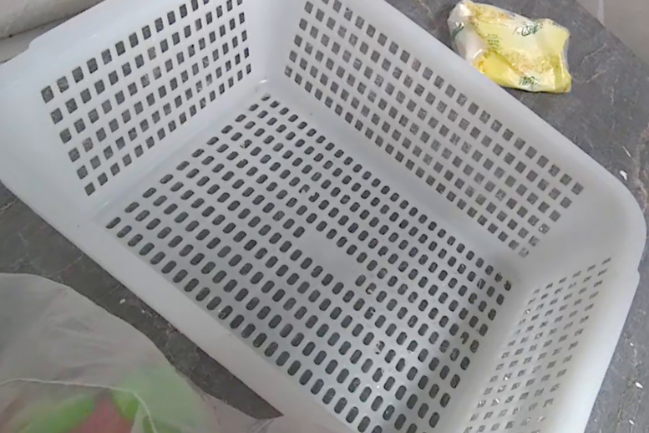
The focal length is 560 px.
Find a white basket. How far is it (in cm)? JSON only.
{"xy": [295, 172], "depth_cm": 43.8}
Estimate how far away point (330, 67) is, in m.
0.445
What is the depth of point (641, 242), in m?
0.380
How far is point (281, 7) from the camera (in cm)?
43.0
